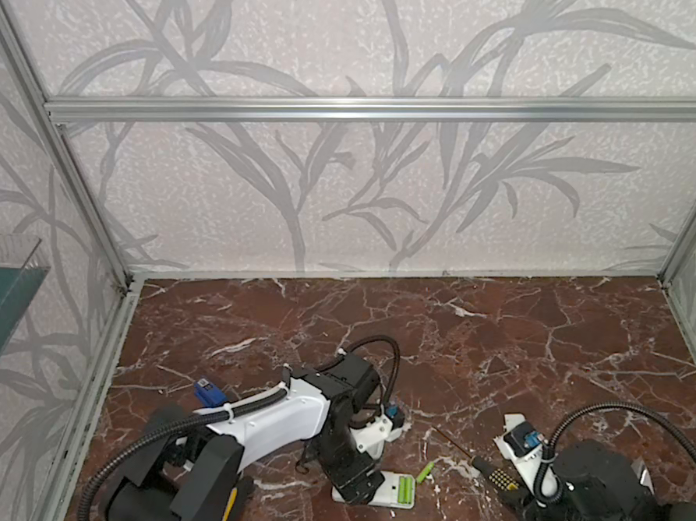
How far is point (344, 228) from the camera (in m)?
1.20
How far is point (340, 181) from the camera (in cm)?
111.6
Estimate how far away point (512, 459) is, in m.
0.68
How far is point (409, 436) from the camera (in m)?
1.00
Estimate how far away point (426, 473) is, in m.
0.95
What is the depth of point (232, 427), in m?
0.55
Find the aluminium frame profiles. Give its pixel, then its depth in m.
(134, 281), 1.279 m
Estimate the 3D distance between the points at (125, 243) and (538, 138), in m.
0.86
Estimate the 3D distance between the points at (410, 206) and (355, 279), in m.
0.20
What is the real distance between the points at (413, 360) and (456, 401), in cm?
11.7
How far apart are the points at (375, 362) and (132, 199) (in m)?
0.58
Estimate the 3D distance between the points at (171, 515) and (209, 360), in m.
0.63
